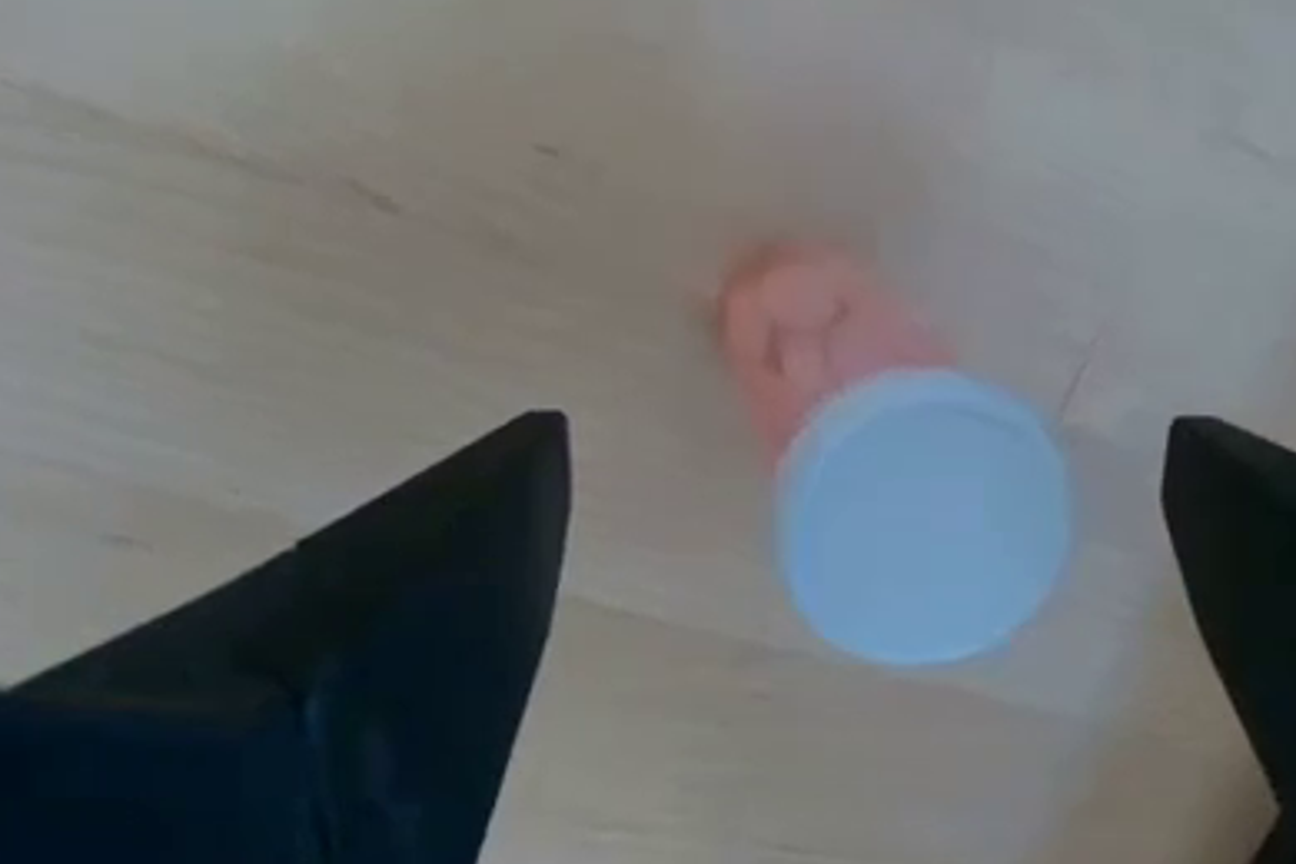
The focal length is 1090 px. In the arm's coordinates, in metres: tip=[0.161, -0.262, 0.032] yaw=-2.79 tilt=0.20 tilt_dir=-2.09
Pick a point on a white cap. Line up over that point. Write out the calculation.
White cap: pixel (922, 466)
Spot straight below the gripper: (878, 459)
Error right in the image ~ 0.000 m
Error up in the image ~ 0.006 m
Image right, in the arm's axes = (cos(yaw), sin(yaw)) = (cos(-2.79), sin(-2.79)) = (-0.939, -0.344)
Image up, in the arm's axes = (-sin(yaw), cos(yaw)) = (0.344, -0.939)
Move = error right * image right + error up * image up = 0.000 * (-0.939, -0.344) + 0.006 * (0.344, -0.939) = (0.002, -0.006) m
Target = tip + move = (0.161, -0.262) + (0.002, -0.006) = (0.163, -0.268) m
Length of the move = sqrt(0.002**2 + (-0.006)**2) = 0.006 m
Lined up already (within 0.02 m)? 0.006 < 0.02, so yes
